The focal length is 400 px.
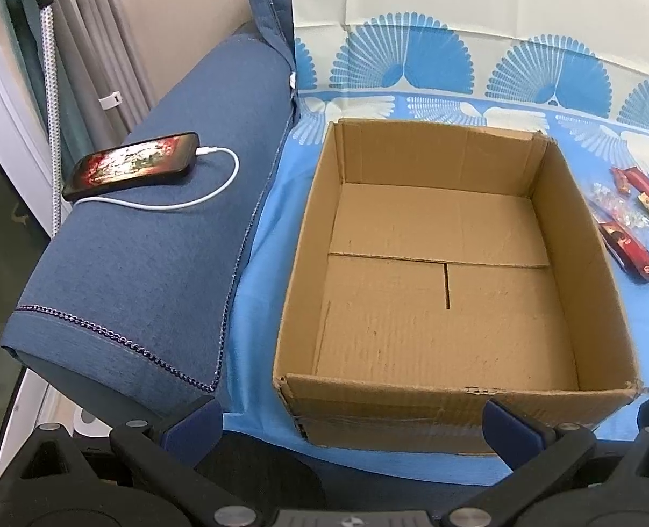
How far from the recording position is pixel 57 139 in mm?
640

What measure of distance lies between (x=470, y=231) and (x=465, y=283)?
0.084 m

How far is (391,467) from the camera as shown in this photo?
336 millimetres

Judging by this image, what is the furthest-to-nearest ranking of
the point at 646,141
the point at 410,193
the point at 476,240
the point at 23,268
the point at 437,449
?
the point at 23,268 > the point at 646,141 > the point at 410,193 > the point at 476,240 > the point at 437,449

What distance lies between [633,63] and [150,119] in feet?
2.890

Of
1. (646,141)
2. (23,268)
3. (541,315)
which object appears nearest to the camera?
(541,315)

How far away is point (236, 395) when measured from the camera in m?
0.380

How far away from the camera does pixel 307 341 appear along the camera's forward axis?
351 millimetres

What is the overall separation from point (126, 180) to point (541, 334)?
1.530 ft

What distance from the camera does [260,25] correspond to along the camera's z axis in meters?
0.657

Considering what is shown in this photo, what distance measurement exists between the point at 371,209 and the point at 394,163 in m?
0.073

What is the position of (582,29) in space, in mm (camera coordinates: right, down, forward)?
(473, -468, 548)

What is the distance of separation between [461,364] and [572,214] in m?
0.208

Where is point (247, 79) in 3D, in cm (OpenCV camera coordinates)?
(-12.6, -29.6, 58.5)

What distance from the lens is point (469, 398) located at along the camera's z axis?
0.221m

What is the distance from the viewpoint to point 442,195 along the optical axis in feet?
1.712

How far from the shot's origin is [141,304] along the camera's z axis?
0.319m

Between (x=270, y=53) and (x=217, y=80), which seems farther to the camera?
(x=270, y=53)

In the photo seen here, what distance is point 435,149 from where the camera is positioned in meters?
0.492

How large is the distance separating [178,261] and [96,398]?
15.3cm

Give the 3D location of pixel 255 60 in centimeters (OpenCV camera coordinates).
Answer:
(-12.5, -35.5, 62.9)

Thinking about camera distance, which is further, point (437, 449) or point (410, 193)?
point (410, 193)

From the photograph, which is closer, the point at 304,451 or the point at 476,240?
the point at 304,451
